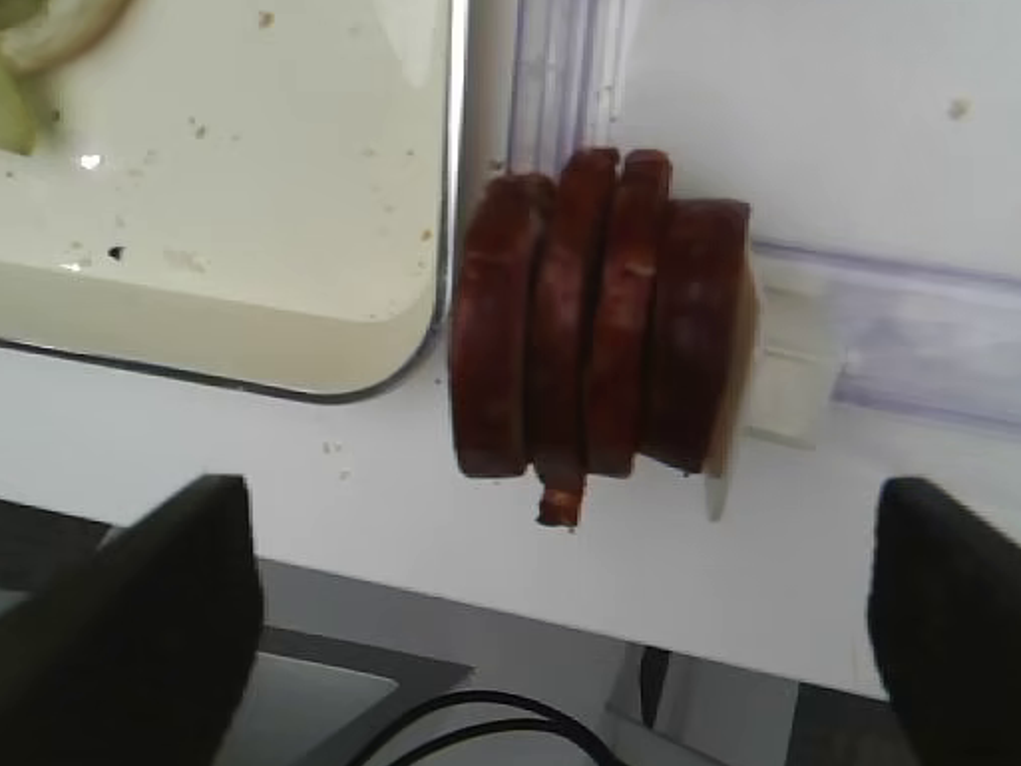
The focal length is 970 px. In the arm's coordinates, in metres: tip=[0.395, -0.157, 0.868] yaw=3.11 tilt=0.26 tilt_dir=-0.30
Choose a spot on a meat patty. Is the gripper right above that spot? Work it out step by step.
Meat patty: at (621, 325)
Going straight down, the gripper lands at: (623, 418)
Error right in the image ≈ -0.001 m
Error up in the image ≈ 0.016 m
Image right, in the arm's axes = (cos(yaw), sin(yaw)) = (cos(3.11), sin(3.11)) = (-1.000, 0.032)
Image up, in the arm's axes = (-sin(yaw), cos(yaw)) = (-0.032, -1.000)
Move = error right × image right + error up × image up = -0.001 × (-1.000, 0.032) + 0.016 × (-0.032, -1.000) = (0.000, -0.016) m
Target = tip + move = (0.395, -0.157) + (0.000, -0.016) = (0.395, -0.173) m
Length of the move = √(0.000² + (-0.016)²) = 0.016 m
Lined up (within 0.02 m)? 0.016 < 0.02, so yes
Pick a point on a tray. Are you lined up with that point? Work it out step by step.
Tray: at (227, 215)
Going straight down, the gripper lands at: (623, 418)
Error right in the image ≈ -0.104 m
Error up in the image ≈ 0.013 m
Image right, in the arm's axes = (cos(yaw), sin(yaw)) = (cos(3.11), sin(3.11)) = (-1.000, 0.032)
Image up, in the arm's axes = (-sin(yaw), cos(yaw)) = (-0.032, -1.000)
Move = error right × image right + error up × image up = -0.104 × (-1.000, 0.032) + 0.013 × (-0.032, -1.000) = (0.104, -0.016) m
Target = tip + move = (0.395, -0.157) + (0.104, -0.016) = (0.499, -0.173) m
Length of the move = √(0.104² + (-0.016)²) = 0.105 m
Lined up (within 0.02 m)? 0.105 ≥ 0.02, so no
